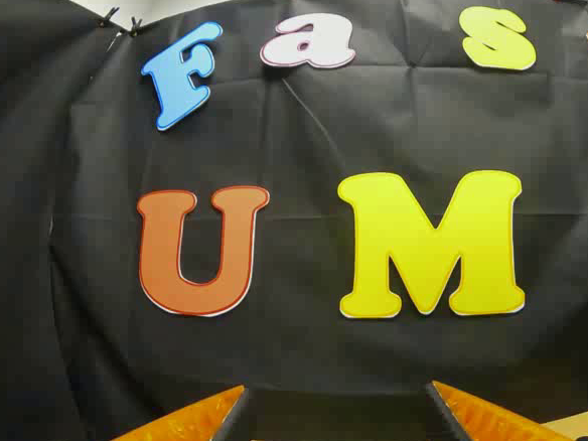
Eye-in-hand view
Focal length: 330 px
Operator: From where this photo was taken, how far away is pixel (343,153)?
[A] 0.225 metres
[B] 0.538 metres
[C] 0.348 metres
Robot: [B] 0.538 metres
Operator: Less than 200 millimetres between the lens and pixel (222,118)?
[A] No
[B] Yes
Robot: [A] No
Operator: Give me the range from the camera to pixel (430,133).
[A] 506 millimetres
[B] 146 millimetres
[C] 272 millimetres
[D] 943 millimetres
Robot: [A] 506 millimetres
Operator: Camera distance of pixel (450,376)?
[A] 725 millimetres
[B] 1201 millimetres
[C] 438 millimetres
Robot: [C] 438 millimetres
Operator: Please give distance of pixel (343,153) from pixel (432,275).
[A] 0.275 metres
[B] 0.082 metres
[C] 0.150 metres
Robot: [A] 0.275 metres
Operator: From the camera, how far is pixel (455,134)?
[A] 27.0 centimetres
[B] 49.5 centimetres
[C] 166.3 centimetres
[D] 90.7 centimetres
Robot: [B] 49.5 centimetres
